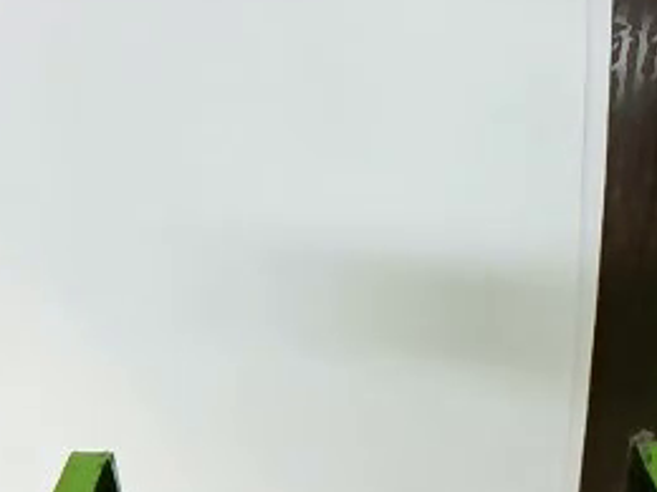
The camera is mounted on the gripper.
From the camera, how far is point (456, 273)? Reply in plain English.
Seen from the camera, point (456, 273) lies at a depth of 8 inches.

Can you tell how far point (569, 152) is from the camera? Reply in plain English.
From where the picture was taken, point (569, 152) is about 7 inches away.

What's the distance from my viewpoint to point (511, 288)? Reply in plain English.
Seen from the camera, point (511, 288) lies at a depth of 8 inches.

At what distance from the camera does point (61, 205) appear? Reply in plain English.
From the lens, point (61, 205) is about 10 inches away.

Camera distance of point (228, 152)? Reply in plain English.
Point (228, 152) is at a depth of 9 inches.

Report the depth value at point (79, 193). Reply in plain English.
Point (79, 193) lies at roughly 10 inches from the camera.

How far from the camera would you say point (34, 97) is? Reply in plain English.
Along the camera's viewing axis, point (34, 97) is 10 inches out.

